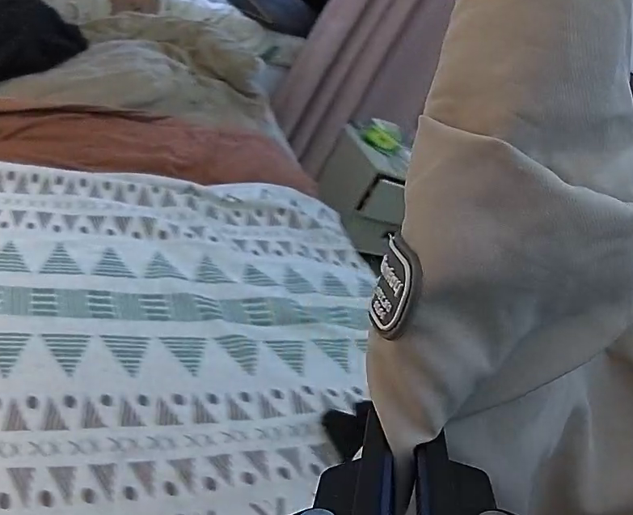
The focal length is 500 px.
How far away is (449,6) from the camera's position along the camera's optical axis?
5.196 ft

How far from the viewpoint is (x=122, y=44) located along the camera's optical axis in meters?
1.102

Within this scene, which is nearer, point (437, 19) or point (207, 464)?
point (207, 464)

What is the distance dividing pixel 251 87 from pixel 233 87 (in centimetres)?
4.8

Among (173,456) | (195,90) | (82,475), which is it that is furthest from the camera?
(195,90)

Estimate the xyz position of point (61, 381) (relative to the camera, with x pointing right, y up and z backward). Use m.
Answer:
(-0.294, -0.132, -0.499)

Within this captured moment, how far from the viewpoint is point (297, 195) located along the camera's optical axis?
1050 millimetres

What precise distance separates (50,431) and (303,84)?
4.643ft

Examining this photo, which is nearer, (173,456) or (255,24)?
(173,456)

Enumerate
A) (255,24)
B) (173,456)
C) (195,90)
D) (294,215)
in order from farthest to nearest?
(255,24) → (195,90) → (294,215) → (173,456)

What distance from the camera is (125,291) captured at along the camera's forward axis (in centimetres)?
66.6

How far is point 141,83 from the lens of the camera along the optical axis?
102.5 centimetres

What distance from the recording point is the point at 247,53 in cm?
123.0

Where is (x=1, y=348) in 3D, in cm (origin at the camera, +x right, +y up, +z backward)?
(-37.2, -9.5, -48.8)

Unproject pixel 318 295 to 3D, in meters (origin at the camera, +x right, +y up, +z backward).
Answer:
(0.004, -0.065, -0.846)

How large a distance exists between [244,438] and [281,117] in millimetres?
1324

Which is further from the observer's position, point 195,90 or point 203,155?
point 195,90

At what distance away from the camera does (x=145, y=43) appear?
114.7cm

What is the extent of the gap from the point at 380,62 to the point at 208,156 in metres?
0.893

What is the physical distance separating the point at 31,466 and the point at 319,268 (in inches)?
24.32

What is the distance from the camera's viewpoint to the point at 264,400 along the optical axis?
0.615 m

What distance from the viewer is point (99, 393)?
20.19 inches

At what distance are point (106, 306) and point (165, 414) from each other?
0.600 feet
